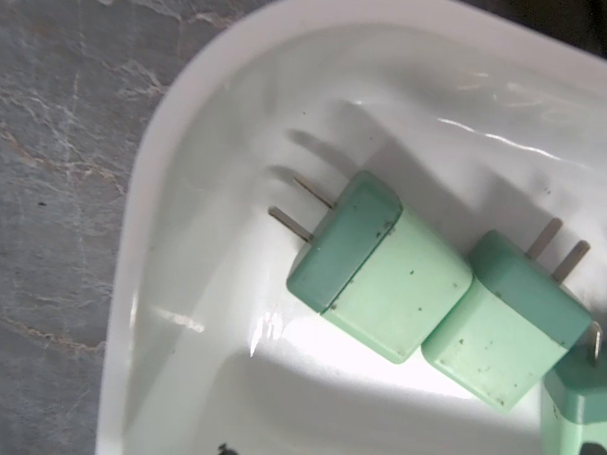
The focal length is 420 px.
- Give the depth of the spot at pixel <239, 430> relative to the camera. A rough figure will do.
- 177mm
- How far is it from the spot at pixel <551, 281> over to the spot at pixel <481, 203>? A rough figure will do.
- 35mm
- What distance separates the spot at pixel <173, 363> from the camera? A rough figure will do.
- 122mm
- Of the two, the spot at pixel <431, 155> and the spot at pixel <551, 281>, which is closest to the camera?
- the spot at pixel <551, 281>
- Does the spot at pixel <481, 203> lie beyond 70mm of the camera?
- yes
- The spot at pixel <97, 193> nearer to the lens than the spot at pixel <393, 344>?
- no
